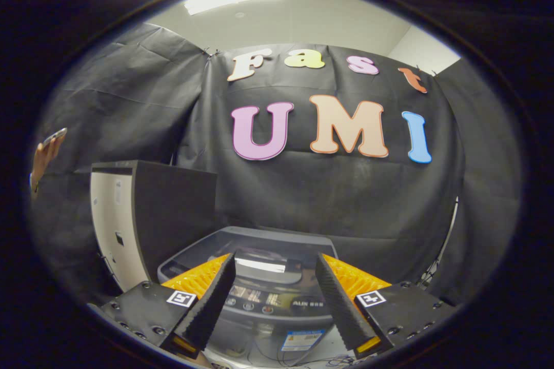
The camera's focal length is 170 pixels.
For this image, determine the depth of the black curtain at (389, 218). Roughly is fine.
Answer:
Its depth is about 58 cm.
